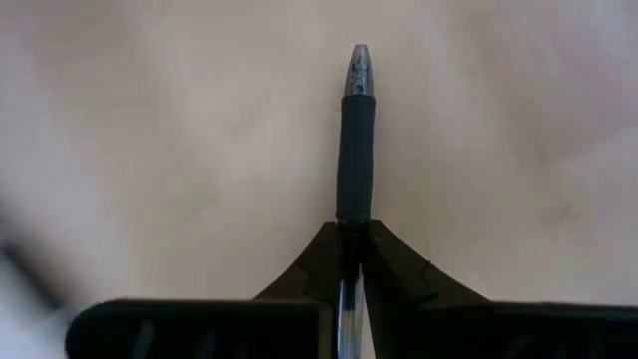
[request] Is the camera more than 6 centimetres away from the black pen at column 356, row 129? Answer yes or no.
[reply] Yes
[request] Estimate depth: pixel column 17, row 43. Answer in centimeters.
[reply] Approx. 12.8 centimetres
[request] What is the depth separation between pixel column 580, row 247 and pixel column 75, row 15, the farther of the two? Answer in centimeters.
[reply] Approx. 2.1 centimetres
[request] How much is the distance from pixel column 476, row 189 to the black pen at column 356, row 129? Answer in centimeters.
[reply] Approx. 4.5 centimetres
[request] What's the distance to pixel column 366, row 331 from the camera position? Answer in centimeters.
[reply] Approx. 11.2 centimetres
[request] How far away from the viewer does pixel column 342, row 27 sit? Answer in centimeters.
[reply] Approx. 10.8 centimetres
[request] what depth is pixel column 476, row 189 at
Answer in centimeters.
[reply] Approx. 10.5 centimetres
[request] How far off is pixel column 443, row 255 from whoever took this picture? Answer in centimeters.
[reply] Approx. 10.9 centimetres
